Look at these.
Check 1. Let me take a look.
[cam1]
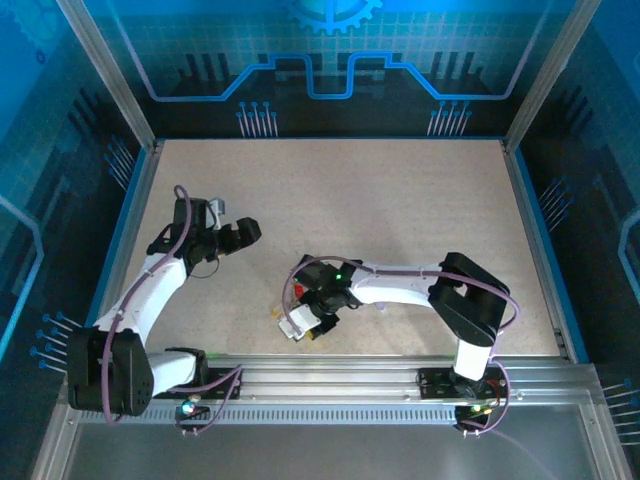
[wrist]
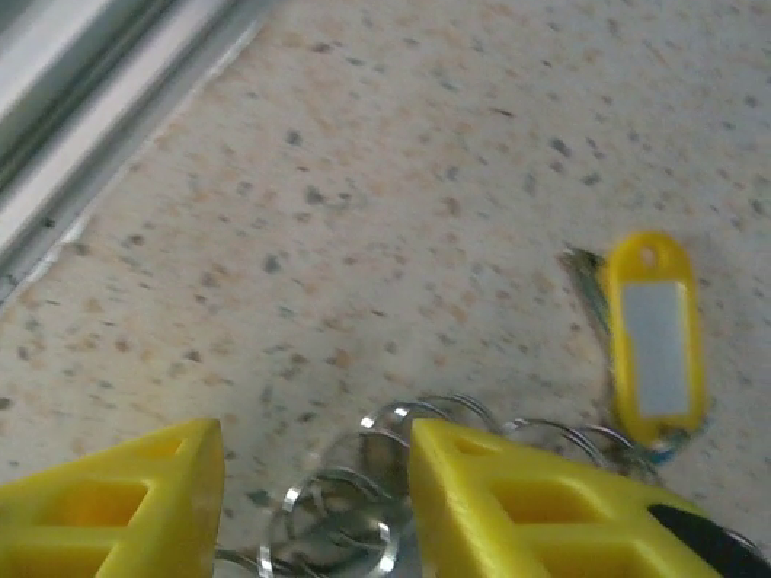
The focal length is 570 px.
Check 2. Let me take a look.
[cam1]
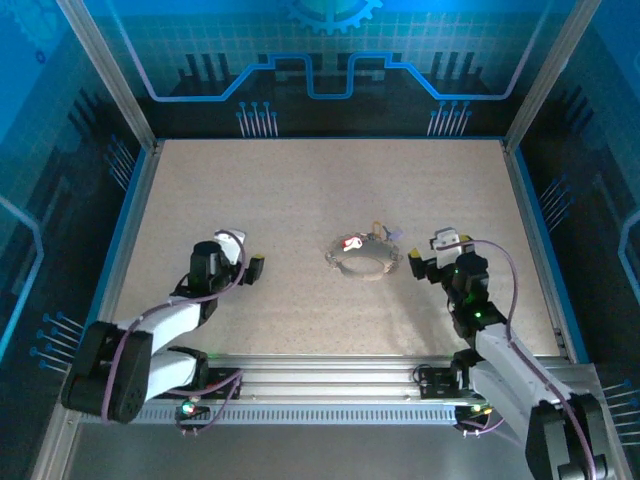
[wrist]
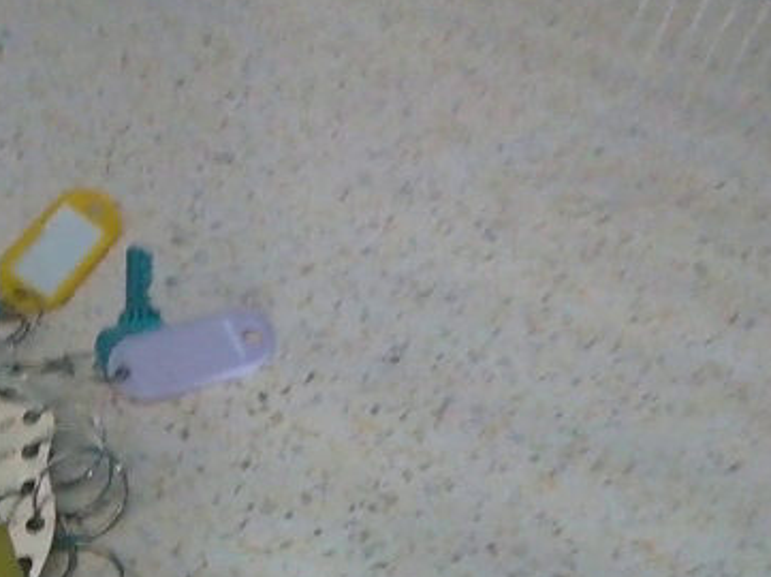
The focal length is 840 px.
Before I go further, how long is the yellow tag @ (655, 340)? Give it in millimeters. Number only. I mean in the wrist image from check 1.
47
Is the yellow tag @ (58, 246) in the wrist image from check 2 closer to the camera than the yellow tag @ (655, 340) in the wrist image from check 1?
No
